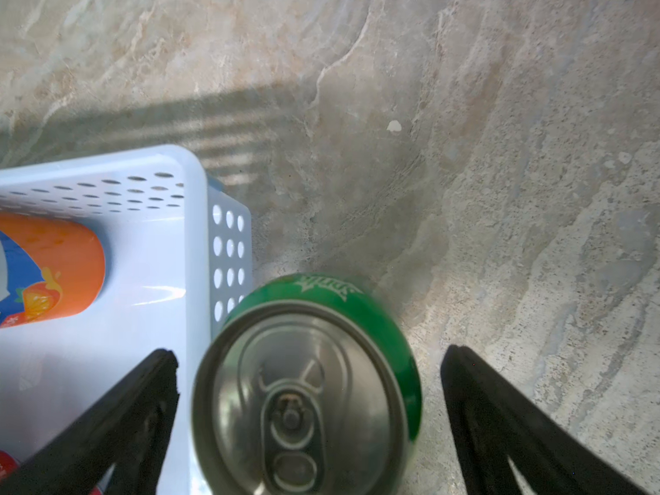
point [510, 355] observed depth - 17.0 cm
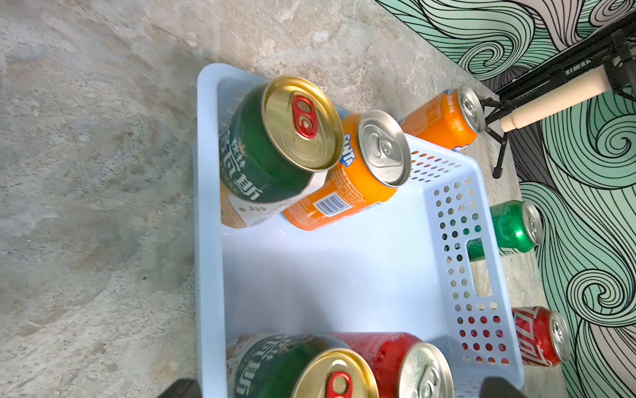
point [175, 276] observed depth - 21.6 cm
